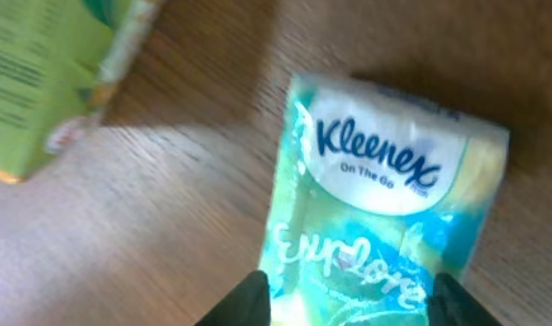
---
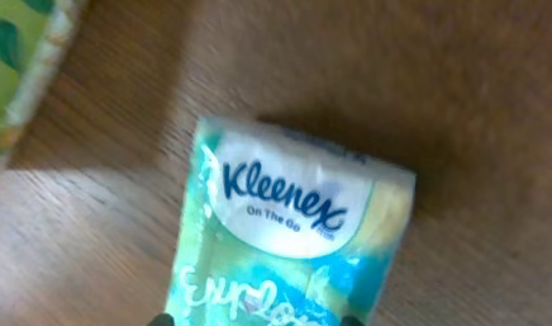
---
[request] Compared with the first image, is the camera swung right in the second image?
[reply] Yes.
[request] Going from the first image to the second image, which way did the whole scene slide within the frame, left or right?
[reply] Left.
